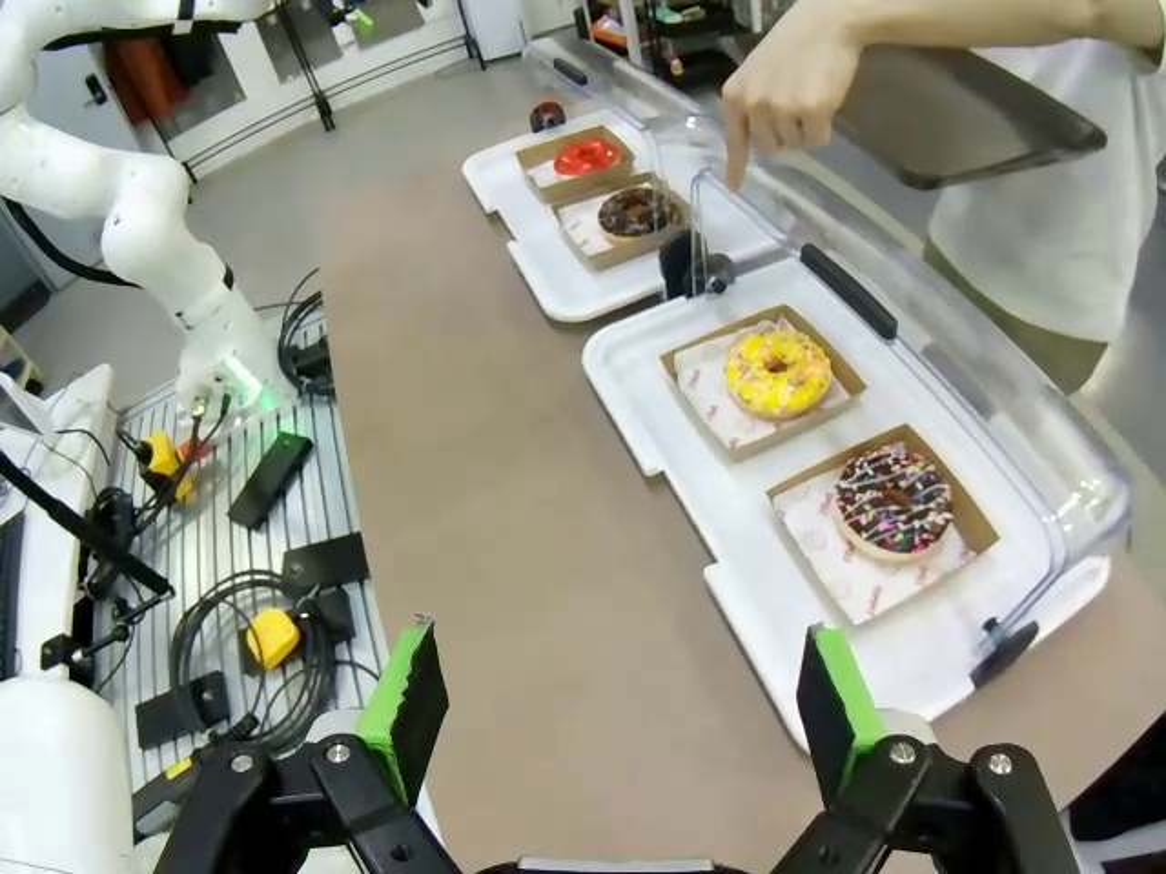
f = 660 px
If a marble started at the chocolate sprinkled donut at <893, 499> and rolled straight toward the right edge of the photo, would it cross the photo's centre line?
A) yes
B) no
=> B
Compared with panning left, does panning the camera right carry more or less chance of the yellow donut at <778, 374> blocking the middle of the view?
A) less
B) more
=> B
